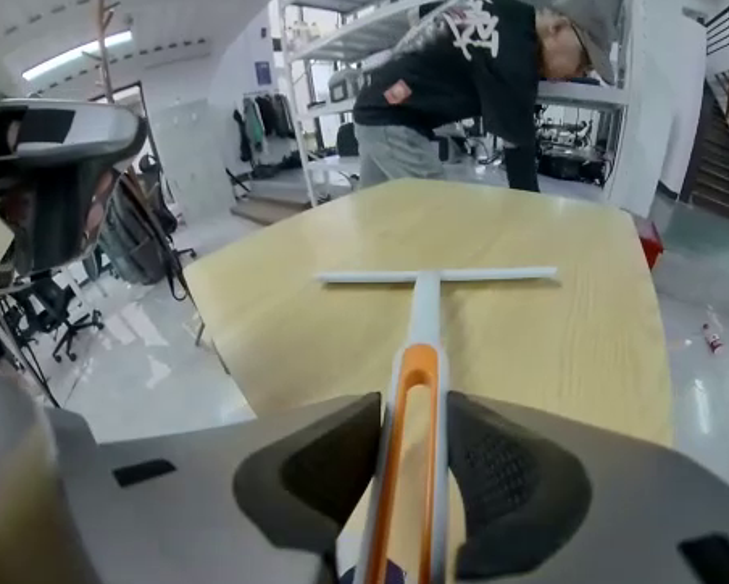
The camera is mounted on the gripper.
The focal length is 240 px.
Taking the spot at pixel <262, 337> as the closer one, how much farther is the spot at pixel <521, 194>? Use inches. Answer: 7.4
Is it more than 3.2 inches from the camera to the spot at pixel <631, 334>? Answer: Yep
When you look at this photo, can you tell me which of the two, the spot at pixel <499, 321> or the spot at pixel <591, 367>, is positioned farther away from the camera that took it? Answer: spot at pixel <499, 321>
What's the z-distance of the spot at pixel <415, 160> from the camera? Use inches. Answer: 26.7
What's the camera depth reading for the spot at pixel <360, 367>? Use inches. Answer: 6.5
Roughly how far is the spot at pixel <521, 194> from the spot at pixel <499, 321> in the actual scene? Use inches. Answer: 14.9
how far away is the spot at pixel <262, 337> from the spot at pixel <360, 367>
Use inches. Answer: 3.8
